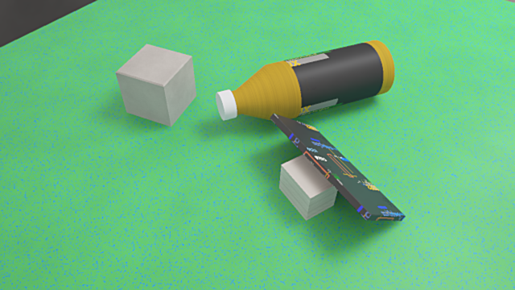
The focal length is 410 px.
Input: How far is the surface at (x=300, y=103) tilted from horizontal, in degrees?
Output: 81
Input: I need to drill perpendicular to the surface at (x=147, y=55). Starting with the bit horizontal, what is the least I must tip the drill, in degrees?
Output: 90
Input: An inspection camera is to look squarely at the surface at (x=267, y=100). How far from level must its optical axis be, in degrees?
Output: 26
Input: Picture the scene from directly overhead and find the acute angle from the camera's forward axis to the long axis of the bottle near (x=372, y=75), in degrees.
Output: 66
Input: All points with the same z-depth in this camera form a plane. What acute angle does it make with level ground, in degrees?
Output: 43
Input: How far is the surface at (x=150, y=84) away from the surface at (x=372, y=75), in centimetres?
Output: 23
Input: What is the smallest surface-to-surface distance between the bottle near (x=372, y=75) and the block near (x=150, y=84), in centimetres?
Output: 4
